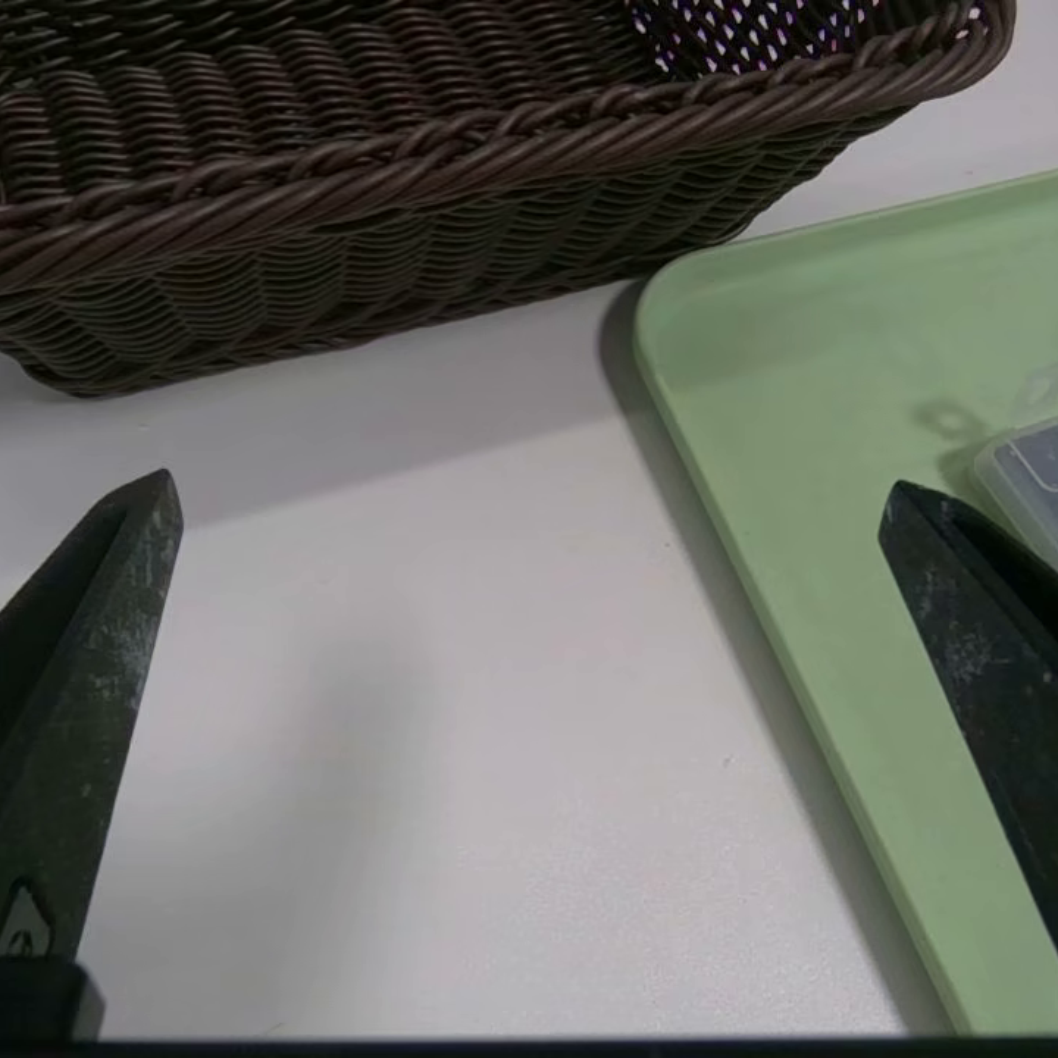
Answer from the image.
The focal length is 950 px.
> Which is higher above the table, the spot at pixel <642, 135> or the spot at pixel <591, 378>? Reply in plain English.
The one that's higher is the spot at pixel <642, 135>.
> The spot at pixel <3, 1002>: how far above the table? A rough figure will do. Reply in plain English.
Relative to the table, the height of the spot at pixel <3, 1002> is 18 centimeters.
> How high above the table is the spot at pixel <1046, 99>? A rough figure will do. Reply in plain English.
Measured up from the table, the spot at pixel <1046, 99> is at 0 centimeters.
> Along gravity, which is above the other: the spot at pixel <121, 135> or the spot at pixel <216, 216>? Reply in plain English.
Of the spot at pixel <121, 135> and the spot at pixel <216, 216>, the spot at pixel <216, 216> is higher.
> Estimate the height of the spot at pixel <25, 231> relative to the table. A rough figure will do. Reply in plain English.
The spot at pixel <25, 231> is 10 centimeters above the table.
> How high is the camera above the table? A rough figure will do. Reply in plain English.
The lens's height over the table is 24 centimeters.
